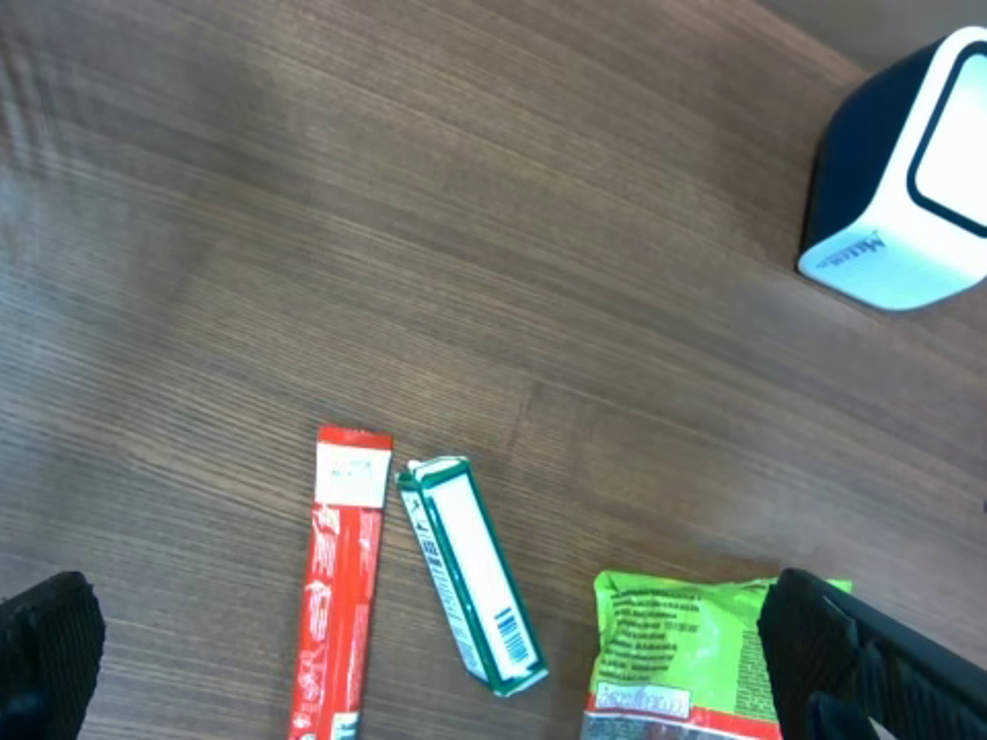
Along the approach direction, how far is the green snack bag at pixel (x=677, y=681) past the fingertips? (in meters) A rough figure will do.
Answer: 0.14 m
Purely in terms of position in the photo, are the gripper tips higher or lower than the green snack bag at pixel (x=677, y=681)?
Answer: higher
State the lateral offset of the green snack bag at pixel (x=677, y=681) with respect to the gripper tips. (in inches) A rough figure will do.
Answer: 4 in to the right
